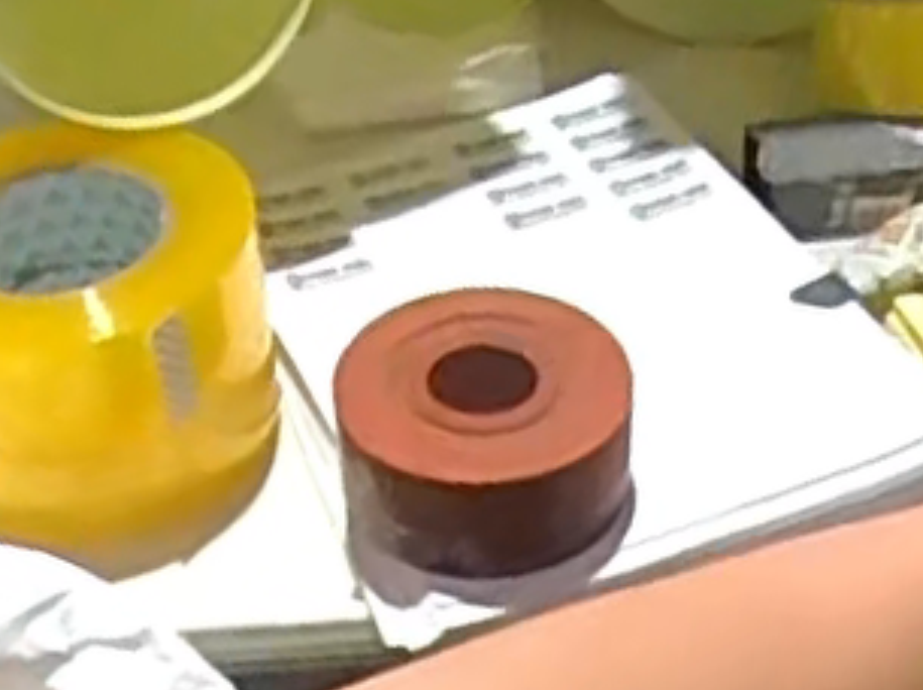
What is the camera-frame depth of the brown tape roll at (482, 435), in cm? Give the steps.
Edge pixels: (337, 433), (631, 433)
Real span across the line of sight: about 9.9 cm
Span in the image = 631 - 337 = 294 px
Focal length: about 1780 px
Distance from the camera = focal length * real span / span in the image = 1780 * 9.9 / 294 = 59.9 cm
